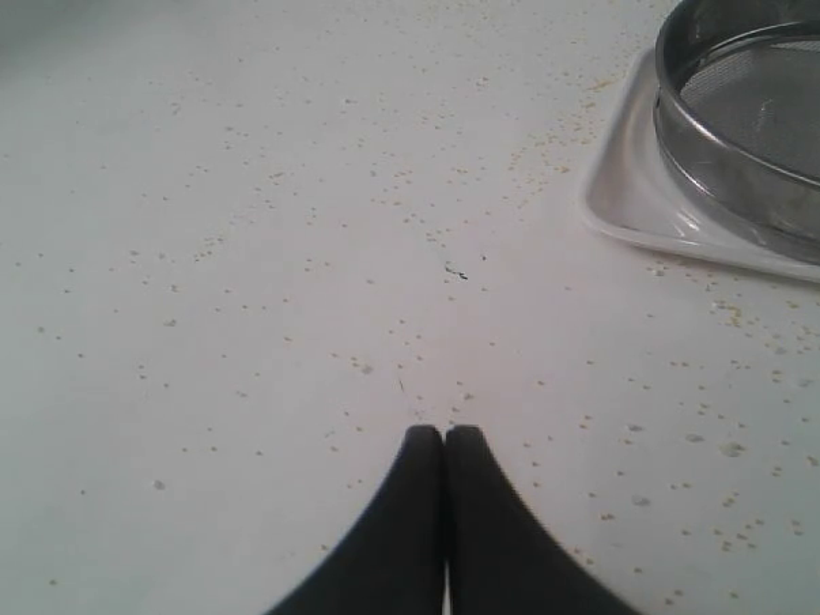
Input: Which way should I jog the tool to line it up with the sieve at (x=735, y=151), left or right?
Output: Right
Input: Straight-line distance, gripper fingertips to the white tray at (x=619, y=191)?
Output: 10.3 inches
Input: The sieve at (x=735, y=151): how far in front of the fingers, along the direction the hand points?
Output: 7.6 inches
